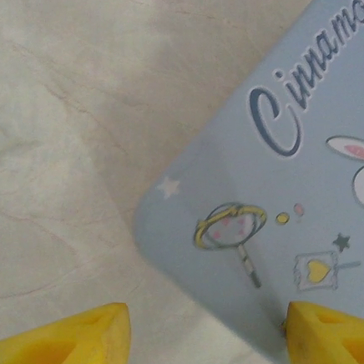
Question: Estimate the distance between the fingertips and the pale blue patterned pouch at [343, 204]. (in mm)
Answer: Approximately 55 mm.

